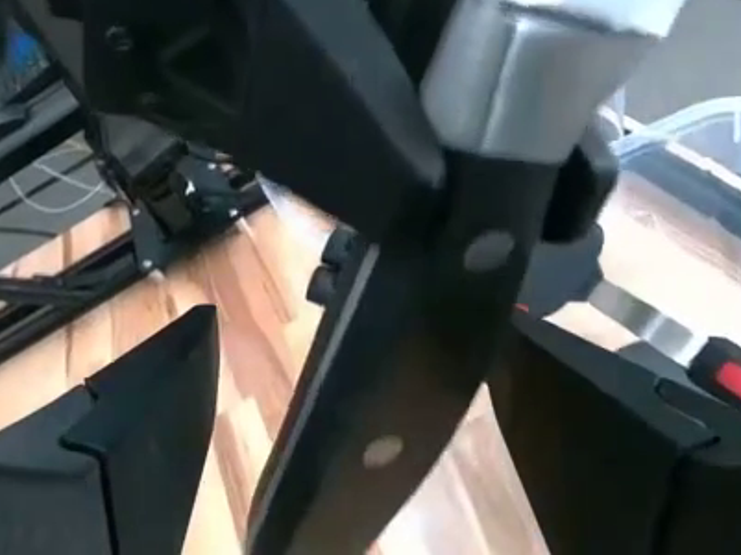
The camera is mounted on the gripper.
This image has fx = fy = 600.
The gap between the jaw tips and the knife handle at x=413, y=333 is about 3.9 centimeters.
